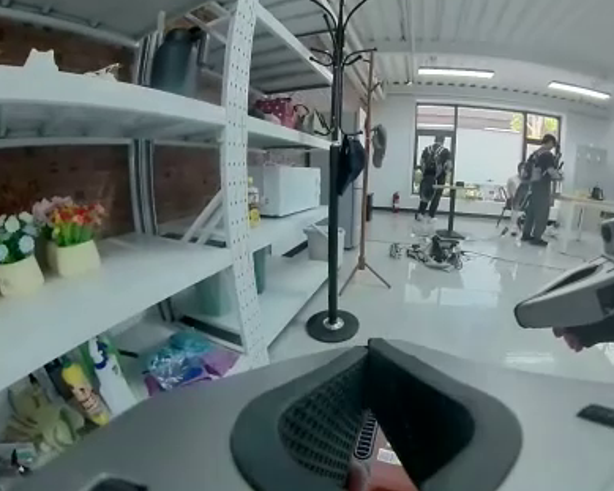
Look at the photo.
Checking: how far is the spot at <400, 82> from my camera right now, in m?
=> 4.009 meters.
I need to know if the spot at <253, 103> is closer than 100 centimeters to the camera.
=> No.
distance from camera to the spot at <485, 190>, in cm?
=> 396.5 centimeters.
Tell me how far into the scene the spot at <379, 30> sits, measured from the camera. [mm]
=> 2380 millimeters.
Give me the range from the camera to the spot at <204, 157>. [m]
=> 1.347 meters.
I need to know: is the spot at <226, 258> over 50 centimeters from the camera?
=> Yes.
